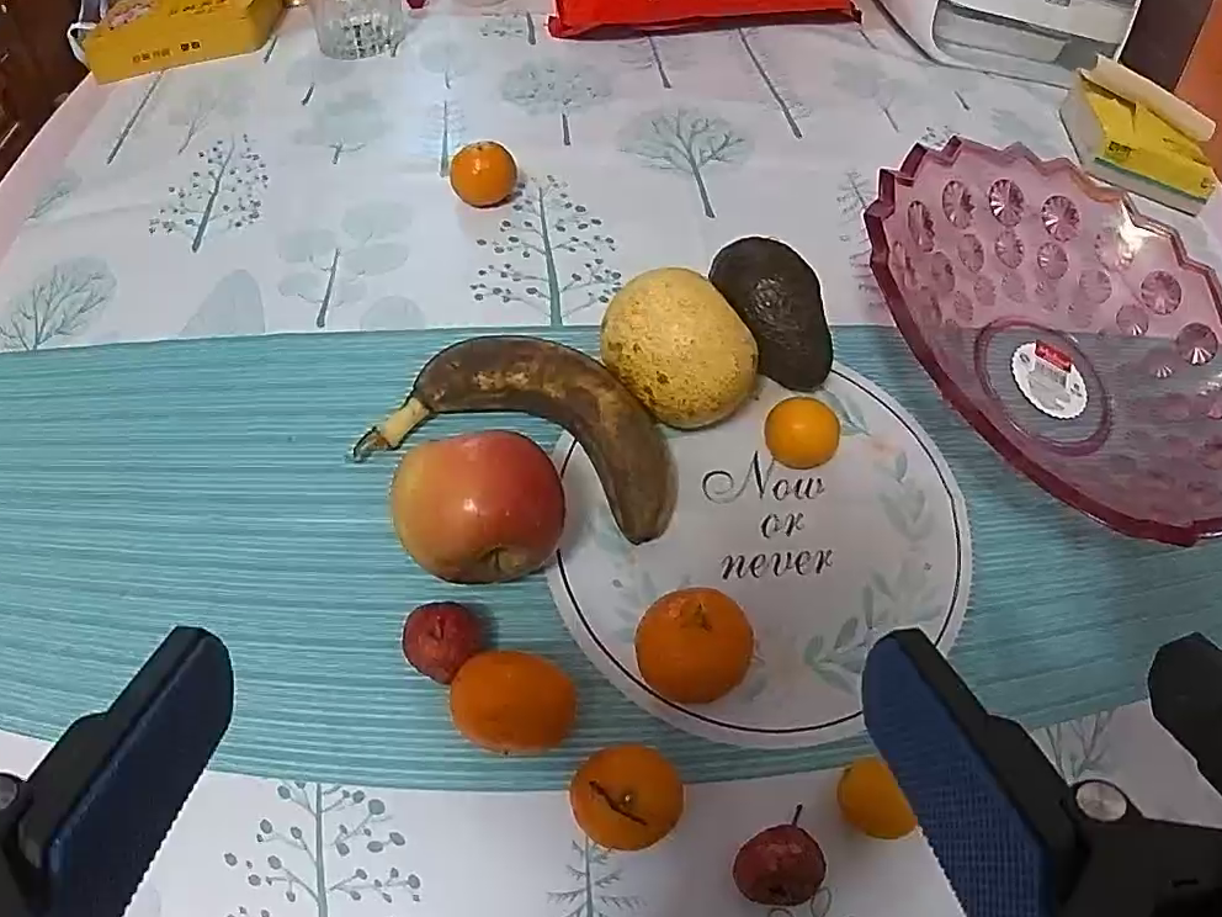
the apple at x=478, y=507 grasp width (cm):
6.6
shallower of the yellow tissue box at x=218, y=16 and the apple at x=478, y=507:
apple
